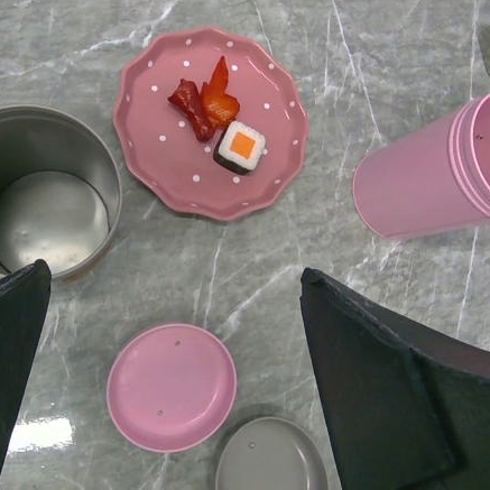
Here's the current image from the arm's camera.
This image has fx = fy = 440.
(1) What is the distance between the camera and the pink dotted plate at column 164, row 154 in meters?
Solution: 0.426
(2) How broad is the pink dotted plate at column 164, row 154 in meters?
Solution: 0.192
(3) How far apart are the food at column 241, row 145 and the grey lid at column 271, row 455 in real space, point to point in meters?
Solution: 0.295
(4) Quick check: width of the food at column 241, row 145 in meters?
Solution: 0.042
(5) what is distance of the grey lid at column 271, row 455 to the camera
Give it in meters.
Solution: 0.409
